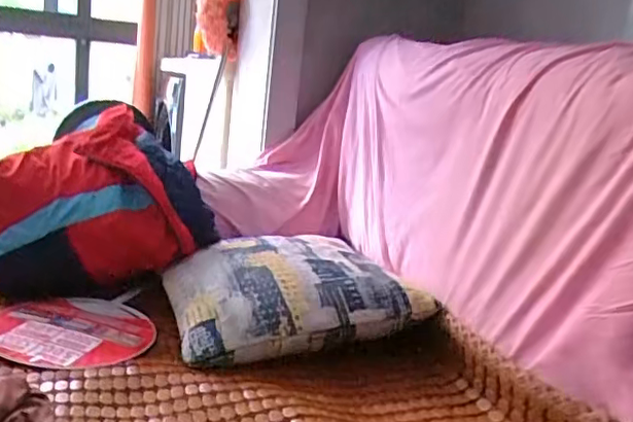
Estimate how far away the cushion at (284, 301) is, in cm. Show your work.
Opposite edges: (181, 352), (440, 304)
Real size ≈ 46.8 cm
Size in the image = √((440 − 181)² + (352 − 304)²) = 263 px
Focal length ≈ 610 px
Distance = focal length × real size ÷ size in the image = 610 × 46.8 ÷ 263 = 108.5 cm
